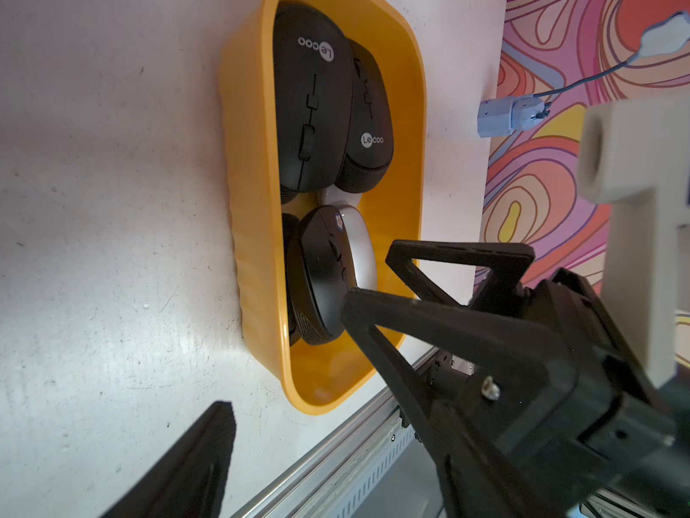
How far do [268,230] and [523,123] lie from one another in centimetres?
54.0

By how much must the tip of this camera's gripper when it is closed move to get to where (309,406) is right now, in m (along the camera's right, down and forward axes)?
(-0.017, 0.036, 0.083)

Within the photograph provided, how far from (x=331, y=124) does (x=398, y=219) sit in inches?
5.19

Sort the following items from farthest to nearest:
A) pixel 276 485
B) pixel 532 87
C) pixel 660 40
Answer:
pixel 532 87 > pixel 660 40 > pixel 276 485

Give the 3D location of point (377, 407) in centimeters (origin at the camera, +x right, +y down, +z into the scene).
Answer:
(4.1, 18.4, 38.9)

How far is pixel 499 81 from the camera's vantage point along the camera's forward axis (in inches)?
26.37

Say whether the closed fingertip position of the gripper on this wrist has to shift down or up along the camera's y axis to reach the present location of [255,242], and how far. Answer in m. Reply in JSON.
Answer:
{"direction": "up", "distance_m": 0.058}

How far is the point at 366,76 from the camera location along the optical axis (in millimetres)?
199

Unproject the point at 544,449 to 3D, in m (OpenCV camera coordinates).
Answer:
(0.067, 0.060, 0.102)

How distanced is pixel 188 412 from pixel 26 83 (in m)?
0.179

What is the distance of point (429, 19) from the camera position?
357mm

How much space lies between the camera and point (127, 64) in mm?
133

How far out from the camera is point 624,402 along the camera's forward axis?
0.299 feet

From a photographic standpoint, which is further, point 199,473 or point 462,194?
point 462,194

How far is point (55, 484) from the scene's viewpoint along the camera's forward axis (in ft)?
0.444

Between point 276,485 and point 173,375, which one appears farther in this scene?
point 276,485

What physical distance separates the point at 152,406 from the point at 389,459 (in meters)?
0.380

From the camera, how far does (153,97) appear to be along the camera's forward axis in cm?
14.3

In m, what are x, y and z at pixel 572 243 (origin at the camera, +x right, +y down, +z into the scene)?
(0.464, -0.030, 0.618)

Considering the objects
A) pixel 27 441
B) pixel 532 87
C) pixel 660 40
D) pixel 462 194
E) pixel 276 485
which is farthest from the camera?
pixel 532 87

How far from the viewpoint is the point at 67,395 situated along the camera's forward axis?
134mm

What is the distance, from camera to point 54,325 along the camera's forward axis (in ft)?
0.414

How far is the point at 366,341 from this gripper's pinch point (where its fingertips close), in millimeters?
43

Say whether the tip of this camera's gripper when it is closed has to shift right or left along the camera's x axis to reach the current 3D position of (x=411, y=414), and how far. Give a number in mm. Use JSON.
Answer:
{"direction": "right", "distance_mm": 33}

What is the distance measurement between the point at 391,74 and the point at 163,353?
25.3 cm

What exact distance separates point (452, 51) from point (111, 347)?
507mm

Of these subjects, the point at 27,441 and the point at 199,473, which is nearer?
the point at 199,473
